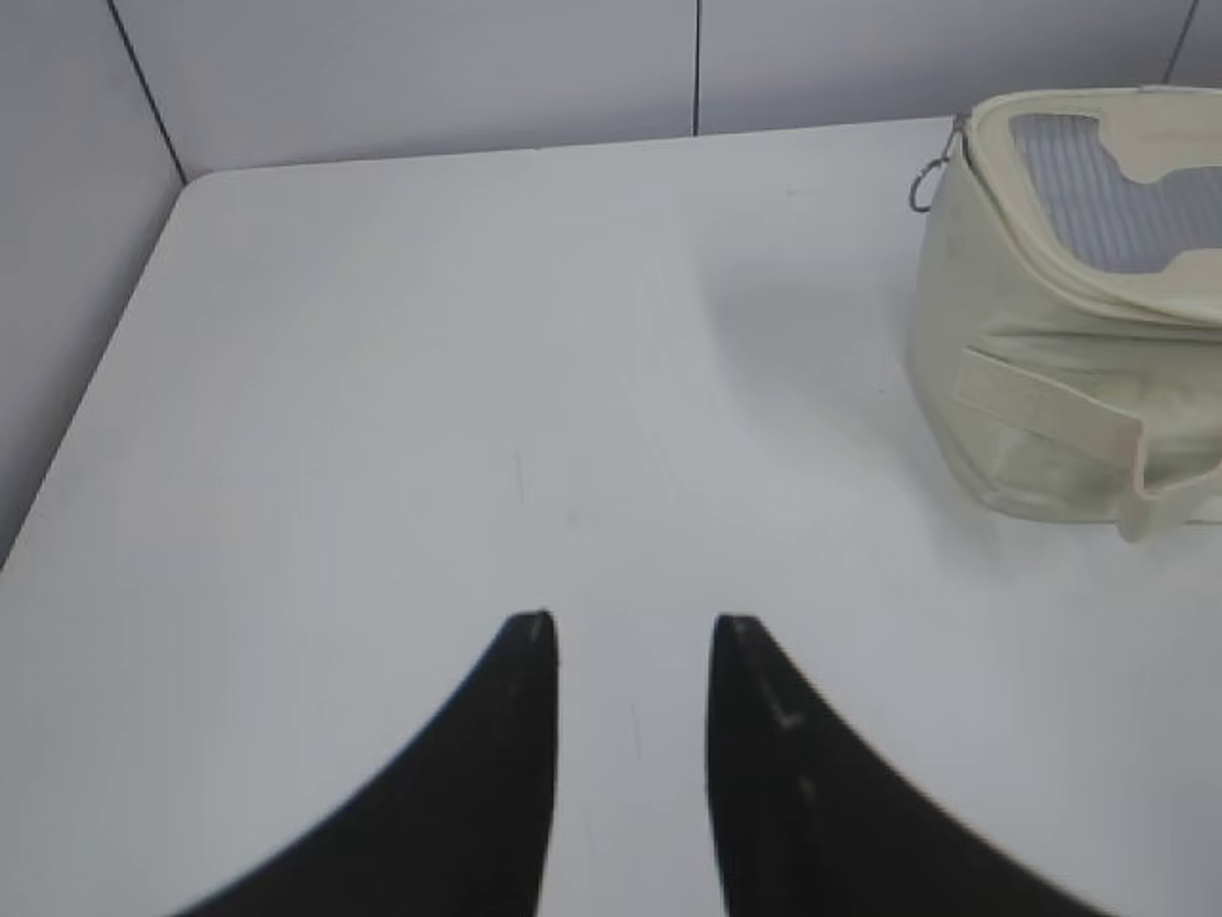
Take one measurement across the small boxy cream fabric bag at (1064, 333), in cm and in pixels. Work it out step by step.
Real size ≈ 20.0 cm
Edges: (1064, 90), (1064, 522)
Apparent size = 522 - 90 = 432 px
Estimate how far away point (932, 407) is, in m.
0.49
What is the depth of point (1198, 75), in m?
0.74
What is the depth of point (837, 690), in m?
0.39
